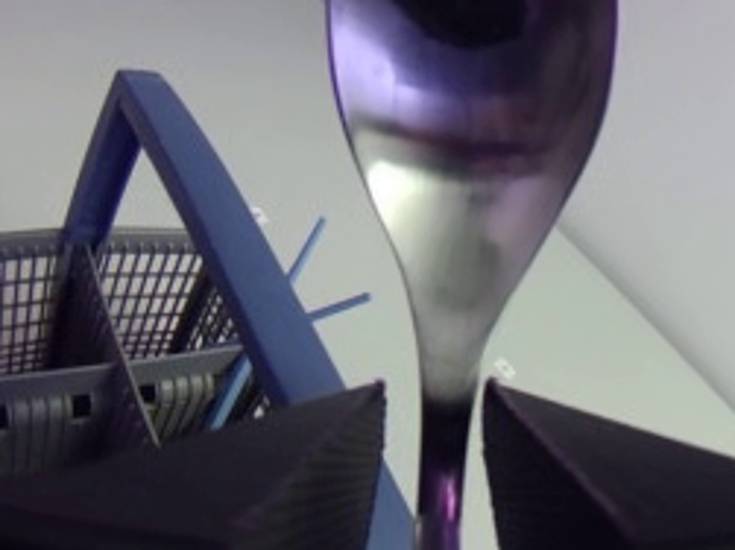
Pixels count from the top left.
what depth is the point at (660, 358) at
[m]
0.669
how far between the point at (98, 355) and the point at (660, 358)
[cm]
59.6
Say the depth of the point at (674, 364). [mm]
677
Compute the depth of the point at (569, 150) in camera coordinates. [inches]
3.4
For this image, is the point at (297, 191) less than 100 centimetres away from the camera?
Yes
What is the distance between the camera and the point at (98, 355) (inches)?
10.0
